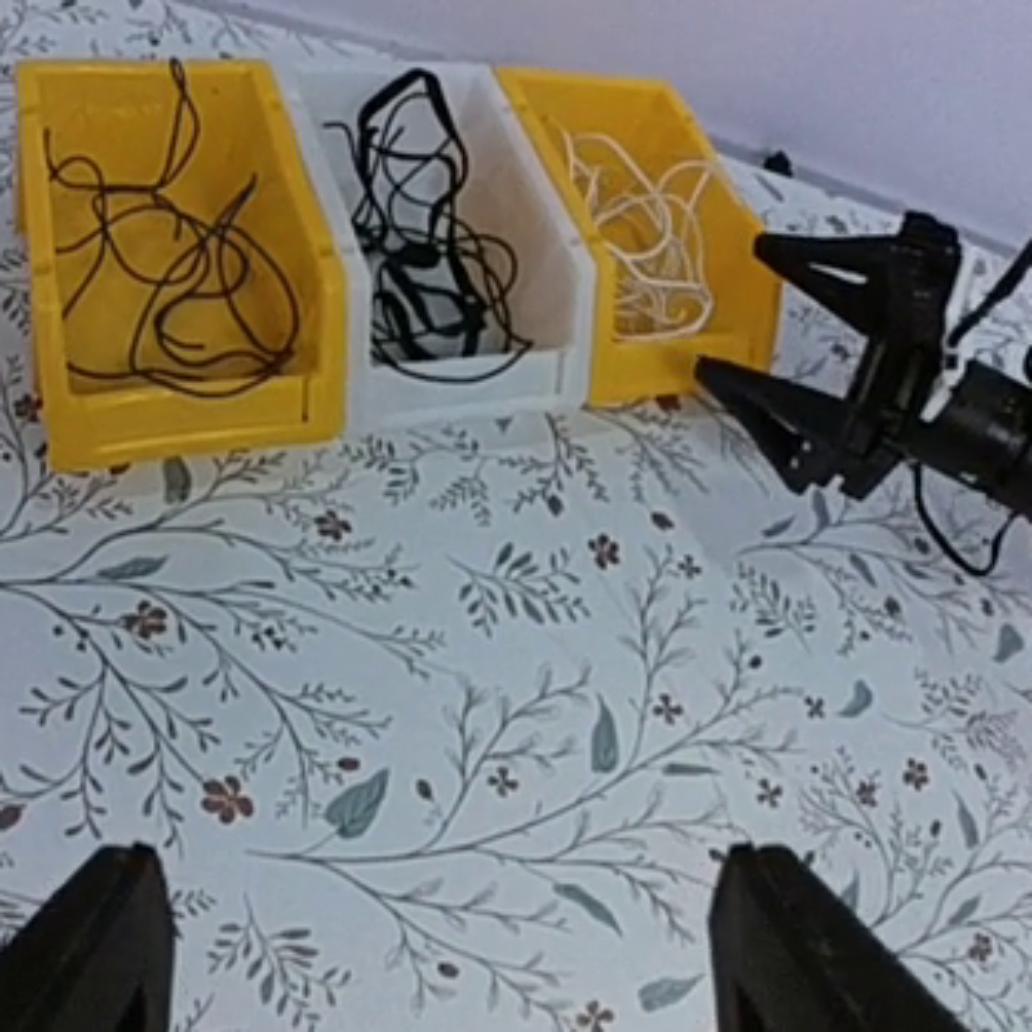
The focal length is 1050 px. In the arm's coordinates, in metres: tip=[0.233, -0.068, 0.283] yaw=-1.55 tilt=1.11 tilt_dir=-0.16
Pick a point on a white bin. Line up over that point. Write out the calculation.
White bin: at (506, 198)
Where the gripper would land: (161, 982)
Gap right in the image ≈ 0.115 m
Gap up in the image ≈ 0.352 m
Image right, in the arm's axes = (cos(yaw), sin(yaw)) = (cos(-1.55), sin(-1.55)) = (0.021, -1.000)
Image up, in the arm's axes = (-sin(yaw), cos(yaw)) = (1.000, 0.021)
Move = gap right × image right + gap up × image up = 0.115 × (0.021, -1.000) + 0.352 × (1.000, 0.021) = (0.354, -0.108) m
Goal = tip + move = (0.233, -0.068) + (0.354, -0.108) = (0.587, -0.176) m
Distance to move = √(0.354² + (-0.108)²) = 0.370 m
Lined up to begin with (within 0.02 m)? 0.370 ≥ 0.02, so no
